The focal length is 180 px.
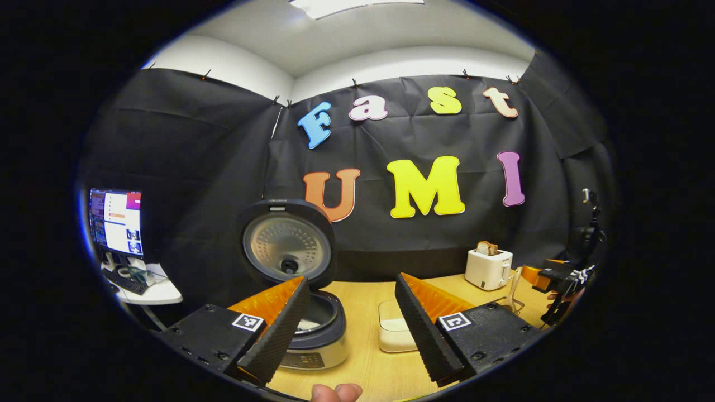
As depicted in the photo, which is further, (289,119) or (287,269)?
(289,119)

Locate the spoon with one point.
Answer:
(514, 287)

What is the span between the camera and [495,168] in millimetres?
588

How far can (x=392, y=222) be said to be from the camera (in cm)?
75.6

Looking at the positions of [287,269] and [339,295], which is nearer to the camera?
[287,269]

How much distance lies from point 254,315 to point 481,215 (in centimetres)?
79.6

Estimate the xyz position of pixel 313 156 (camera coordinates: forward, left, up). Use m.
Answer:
(0.976, 0.247, 0.310)

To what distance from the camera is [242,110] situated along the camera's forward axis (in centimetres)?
82.1

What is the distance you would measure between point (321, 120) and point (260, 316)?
1.151 meters

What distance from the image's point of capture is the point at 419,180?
725mm

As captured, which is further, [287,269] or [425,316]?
[287,269]

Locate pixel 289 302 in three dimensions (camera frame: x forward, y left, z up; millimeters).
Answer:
(93, 43, -74)

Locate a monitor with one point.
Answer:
(117,220)

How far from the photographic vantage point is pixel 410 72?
98.6 centimetres

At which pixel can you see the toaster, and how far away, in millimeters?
(489, 268), 446 millimeters

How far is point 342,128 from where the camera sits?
930 millimetres

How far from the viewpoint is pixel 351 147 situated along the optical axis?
2.944ft

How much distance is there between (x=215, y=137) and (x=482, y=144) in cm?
136.7

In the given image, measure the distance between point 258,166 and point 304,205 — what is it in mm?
897

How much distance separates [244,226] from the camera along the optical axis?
29.3cm

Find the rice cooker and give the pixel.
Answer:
(319,334)
